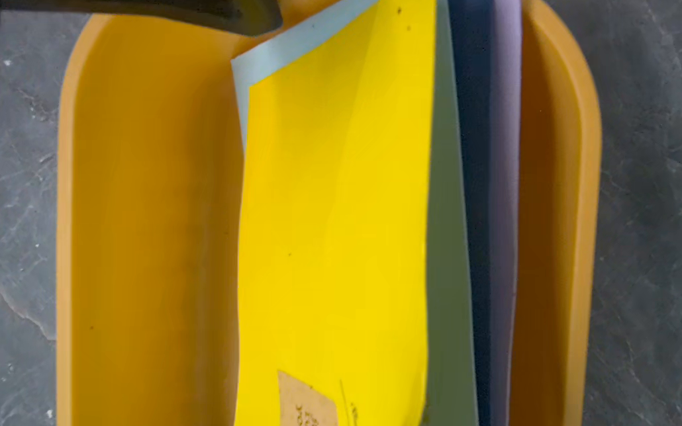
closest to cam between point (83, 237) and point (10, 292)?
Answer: point (83, 237)
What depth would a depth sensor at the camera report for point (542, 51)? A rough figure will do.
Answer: about 0.12 meters
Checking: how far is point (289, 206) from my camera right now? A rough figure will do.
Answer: about 0.17 meters
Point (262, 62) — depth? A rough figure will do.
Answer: about 0.18 meters
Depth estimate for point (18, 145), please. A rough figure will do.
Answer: about 0.24 meters
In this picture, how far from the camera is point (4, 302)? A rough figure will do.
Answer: about 0.24 meters
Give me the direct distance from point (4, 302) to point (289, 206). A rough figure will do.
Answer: about 0.16 meters
